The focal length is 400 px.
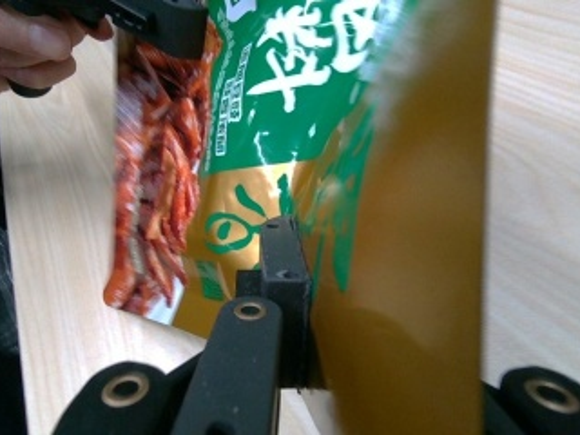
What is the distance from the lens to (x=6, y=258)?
322mm

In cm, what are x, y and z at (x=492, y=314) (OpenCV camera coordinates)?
(7.5, 3.6, 15.5)

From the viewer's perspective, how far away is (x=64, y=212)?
26.2 cm

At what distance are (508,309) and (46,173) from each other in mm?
323

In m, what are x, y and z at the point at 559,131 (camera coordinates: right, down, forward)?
(0.129, -0.041, 0.201)

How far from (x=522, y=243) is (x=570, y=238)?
0.054ft

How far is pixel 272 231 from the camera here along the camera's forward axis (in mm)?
102

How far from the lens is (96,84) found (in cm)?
37.9

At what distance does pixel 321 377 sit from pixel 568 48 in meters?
0.253

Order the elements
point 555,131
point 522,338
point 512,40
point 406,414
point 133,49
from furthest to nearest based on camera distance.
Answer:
point 512,40 > point 555,131 > point 133,49 > point 522,338 > point 406,414

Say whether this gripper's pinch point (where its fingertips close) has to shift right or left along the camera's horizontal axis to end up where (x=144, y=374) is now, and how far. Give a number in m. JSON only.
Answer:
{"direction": "left", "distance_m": 0.021}

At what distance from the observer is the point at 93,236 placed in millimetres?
239

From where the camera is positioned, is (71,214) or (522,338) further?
(71,214)

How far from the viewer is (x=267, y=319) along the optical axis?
0.224 ft

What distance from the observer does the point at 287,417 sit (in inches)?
5.83

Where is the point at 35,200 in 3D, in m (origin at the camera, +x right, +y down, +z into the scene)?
(-0.193, -0.013, 0.282)

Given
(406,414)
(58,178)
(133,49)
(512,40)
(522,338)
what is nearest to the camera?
(406,414)

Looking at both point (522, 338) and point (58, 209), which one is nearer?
point (522, 338)

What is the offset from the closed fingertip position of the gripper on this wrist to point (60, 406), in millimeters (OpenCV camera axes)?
(-105, 81, 59)

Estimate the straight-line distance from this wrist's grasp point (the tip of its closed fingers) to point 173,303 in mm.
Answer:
91

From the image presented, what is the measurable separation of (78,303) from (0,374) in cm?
12.6

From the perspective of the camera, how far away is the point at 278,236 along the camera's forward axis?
3.86 inches

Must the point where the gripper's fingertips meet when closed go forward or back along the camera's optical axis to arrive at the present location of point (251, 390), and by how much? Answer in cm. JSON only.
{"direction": "back", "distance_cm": 6.0}

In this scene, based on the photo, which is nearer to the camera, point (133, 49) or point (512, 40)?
point (133, 49)

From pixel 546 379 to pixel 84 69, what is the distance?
1.568 ft

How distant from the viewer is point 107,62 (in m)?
0.406
